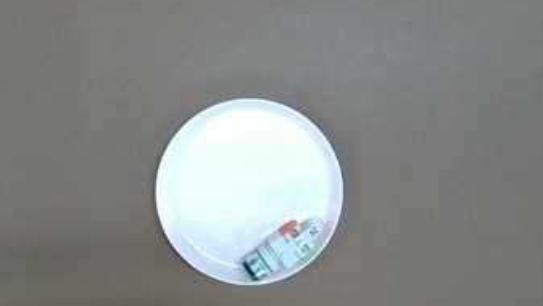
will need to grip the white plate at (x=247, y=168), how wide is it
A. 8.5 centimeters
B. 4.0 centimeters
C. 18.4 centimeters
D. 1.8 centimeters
C.
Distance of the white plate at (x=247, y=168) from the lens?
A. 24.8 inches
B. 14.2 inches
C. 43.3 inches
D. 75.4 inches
A.
